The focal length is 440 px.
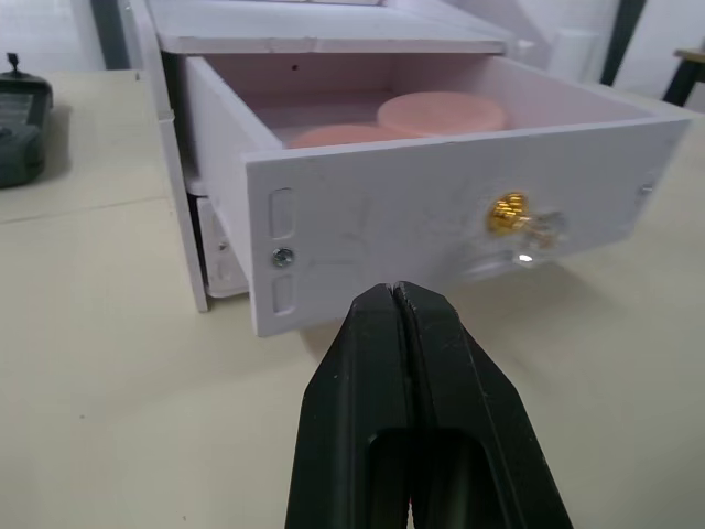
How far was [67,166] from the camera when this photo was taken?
1.106 feet

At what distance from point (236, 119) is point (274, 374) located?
0.365 feet

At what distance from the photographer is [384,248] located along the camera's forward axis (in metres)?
0.12

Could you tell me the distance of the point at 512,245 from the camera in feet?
0.46

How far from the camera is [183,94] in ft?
0.54

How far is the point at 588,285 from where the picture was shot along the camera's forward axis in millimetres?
251

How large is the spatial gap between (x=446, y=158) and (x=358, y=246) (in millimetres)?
31

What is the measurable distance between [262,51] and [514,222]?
4.38 inches

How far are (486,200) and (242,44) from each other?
0.347ft

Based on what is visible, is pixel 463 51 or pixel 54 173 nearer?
pixel 463 51

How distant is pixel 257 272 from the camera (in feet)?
0.36

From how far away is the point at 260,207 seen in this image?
9.9 centimetres

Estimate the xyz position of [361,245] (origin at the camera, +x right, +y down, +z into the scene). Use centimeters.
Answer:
(0.3, -0.4, 11.2)

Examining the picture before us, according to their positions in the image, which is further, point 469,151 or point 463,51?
point 463,51

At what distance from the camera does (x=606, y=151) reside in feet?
0.43

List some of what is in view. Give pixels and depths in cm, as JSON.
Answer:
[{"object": "gold knob", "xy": [508, 213], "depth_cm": 12.9}]

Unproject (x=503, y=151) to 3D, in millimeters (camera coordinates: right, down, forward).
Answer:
(41, -30, 116)

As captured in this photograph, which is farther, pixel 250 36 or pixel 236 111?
pixel 250 36
